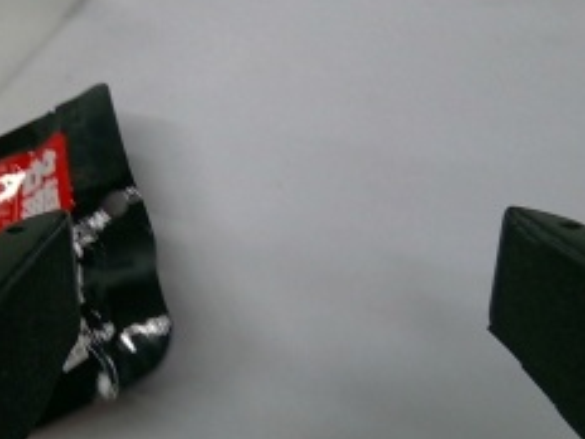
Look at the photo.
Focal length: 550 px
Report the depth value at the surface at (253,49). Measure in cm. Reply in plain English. The scene depth at the surface at (253,49) is 23.2 centimetres.
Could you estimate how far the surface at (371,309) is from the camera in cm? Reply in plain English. The surface at (371,309) has a depth from the camera of 15.9 centimetres.
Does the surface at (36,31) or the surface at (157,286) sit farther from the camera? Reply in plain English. Ranking the surface at (36,31) and the surface at (157,286) by depth, the farther comes out as the surface at (36,31).
